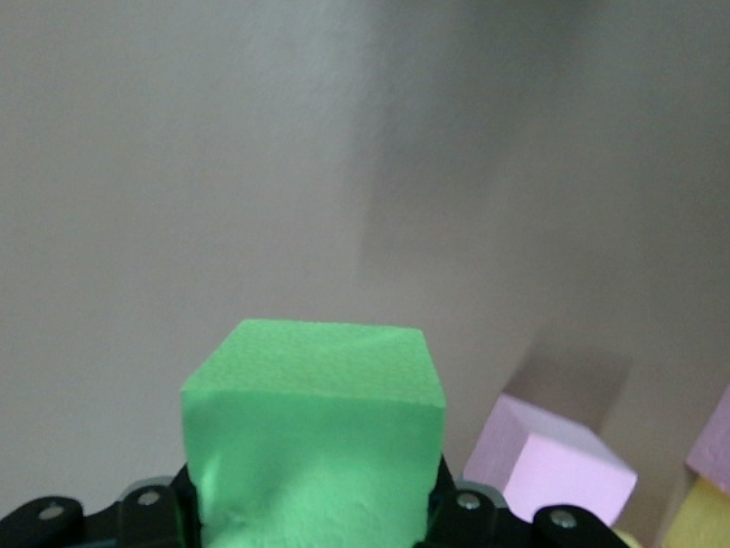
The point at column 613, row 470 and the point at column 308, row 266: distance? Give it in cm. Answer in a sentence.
I'd say 19.8 cm.
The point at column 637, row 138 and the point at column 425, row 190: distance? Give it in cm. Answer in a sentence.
I'd say 12.7 cm.
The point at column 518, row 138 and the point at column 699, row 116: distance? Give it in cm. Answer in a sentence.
I'd say 10.5 cm.
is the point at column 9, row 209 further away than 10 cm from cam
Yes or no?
Yes.
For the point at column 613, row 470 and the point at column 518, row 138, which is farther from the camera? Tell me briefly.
Looks like the point at column 518, row 138.
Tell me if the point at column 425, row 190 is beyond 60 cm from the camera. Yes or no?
No.
